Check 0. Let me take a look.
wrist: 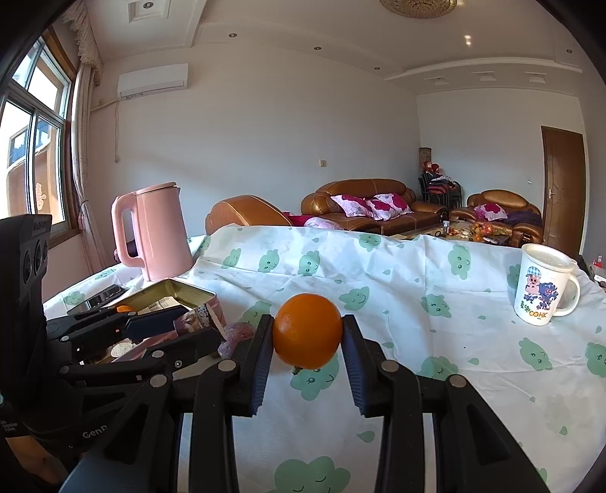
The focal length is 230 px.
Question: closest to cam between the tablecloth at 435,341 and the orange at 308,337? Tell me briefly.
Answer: The orange, it seems.

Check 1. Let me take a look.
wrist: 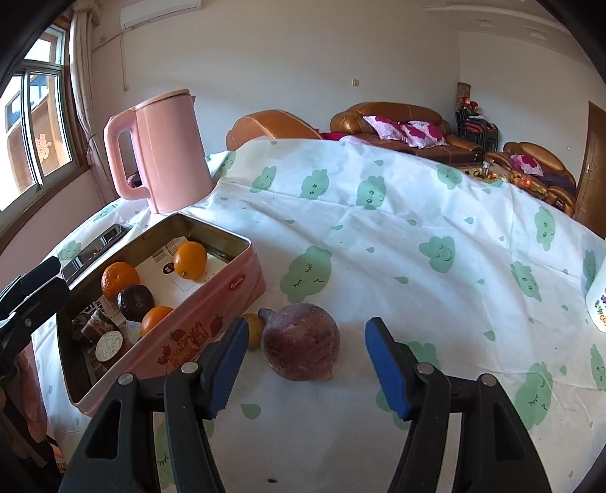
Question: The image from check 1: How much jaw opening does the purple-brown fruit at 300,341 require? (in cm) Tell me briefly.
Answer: 4.5 centimeters wide.

